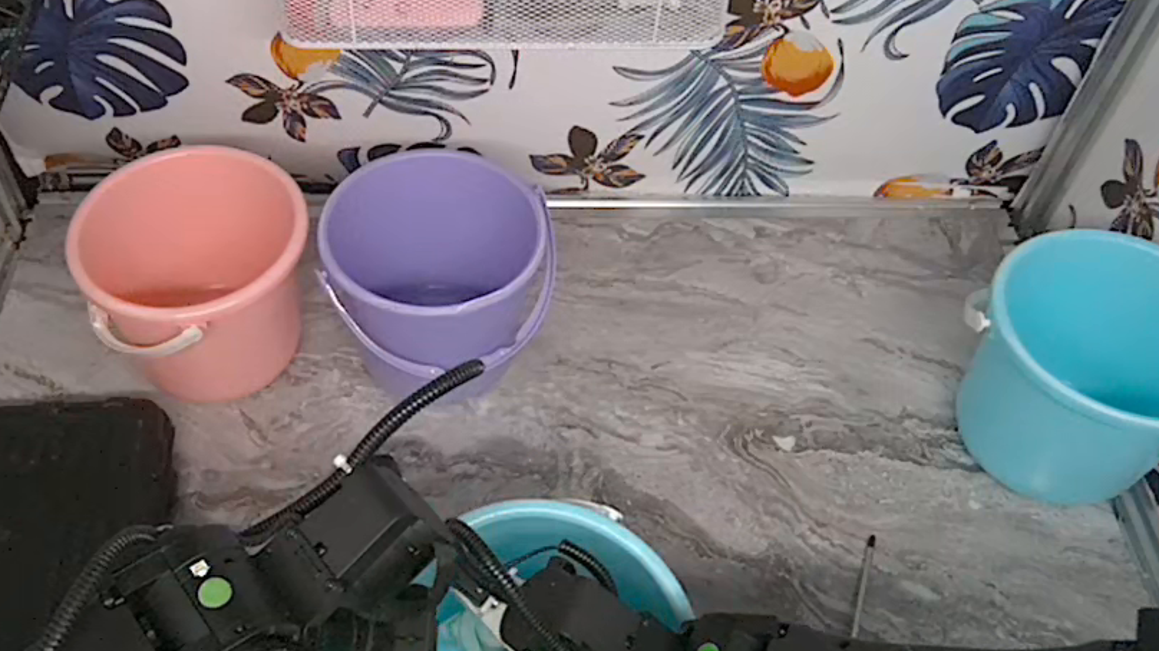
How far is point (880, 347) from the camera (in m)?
1.122
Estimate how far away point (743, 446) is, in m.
1.040
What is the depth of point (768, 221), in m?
1.238
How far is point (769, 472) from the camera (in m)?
1.024
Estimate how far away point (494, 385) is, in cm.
108.4
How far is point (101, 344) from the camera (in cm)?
97.0
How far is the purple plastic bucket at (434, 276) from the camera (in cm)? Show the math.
Real size ≈ 21.2 cm
Edge pixels: (314, 276), (554, 276)
Size in pixels = 554 − 314 = 240 px
Focal length ≈ 1070 px
Distance from the camera = focal length × real size ÷ size in pixels = 1070 × 21.2 ÷ 240 = 94.5 cm
